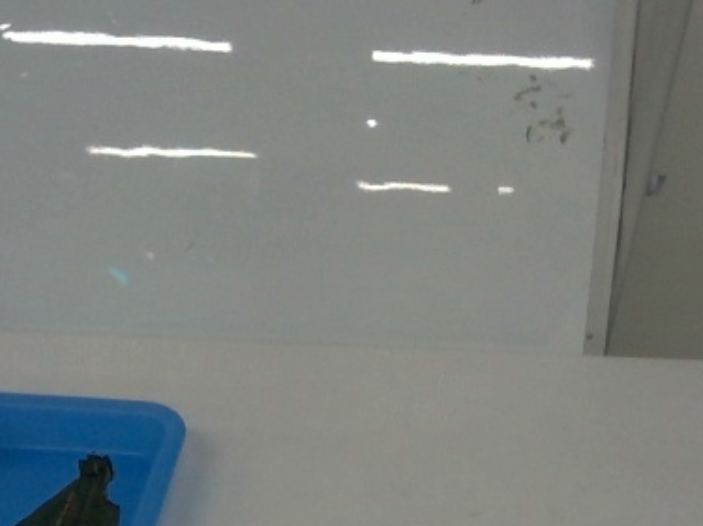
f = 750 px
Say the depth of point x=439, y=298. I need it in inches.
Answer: 26.5 in
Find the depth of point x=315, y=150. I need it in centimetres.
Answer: 65.5 cm
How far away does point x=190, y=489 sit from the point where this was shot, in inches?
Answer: 18.8 in
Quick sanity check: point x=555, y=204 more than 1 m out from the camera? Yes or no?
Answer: No
